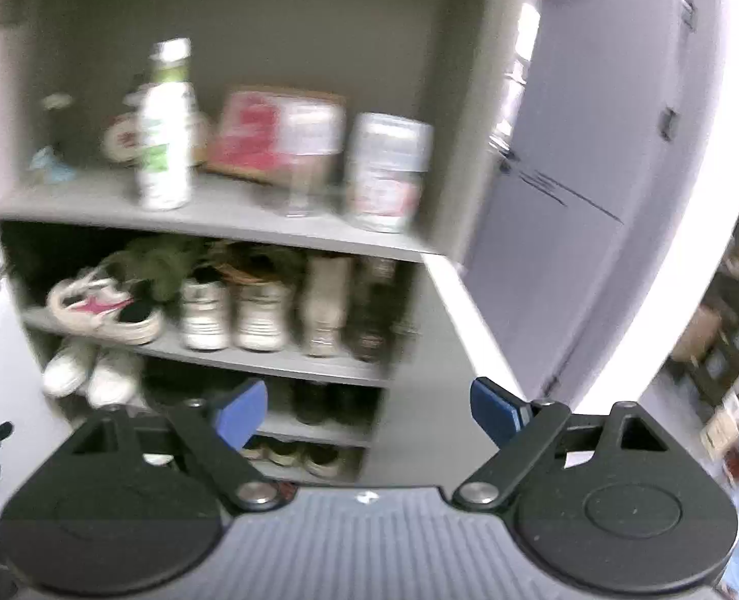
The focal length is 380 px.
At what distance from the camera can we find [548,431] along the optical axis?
0.078 m

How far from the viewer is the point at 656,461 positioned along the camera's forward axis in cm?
5.6

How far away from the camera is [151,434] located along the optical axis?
0.255 ft

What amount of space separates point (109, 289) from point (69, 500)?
527 mm

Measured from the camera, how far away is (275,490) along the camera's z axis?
0.196 ft

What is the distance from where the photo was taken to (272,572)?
4.0cm

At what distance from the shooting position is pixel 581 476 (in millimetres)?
57

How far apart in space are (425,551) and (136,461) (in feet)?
0.185

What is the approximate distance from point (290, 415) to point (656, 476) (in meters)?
0.639

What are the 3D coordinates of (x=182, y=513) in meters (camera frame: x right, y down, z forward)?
(-0.030, 0.034, 0.049)

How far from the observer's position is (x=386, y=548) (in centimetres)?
4.6

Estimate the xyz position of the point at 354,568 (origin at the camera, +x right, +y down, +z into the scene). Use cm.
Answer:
(-0.2, 3.6, 4.2)

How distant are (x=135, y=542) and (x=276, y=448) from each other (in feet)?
2.316

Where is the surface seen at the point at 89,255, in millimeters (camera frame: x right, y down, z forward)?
(-512, -89, 554)

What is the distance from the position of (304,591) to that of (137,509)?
1.26 inches

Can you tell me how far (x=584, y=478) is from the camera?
5.6 centimetres

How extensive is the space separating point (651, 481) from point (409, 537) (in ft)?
0.156

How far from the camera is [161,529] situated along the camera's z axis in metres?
0.044
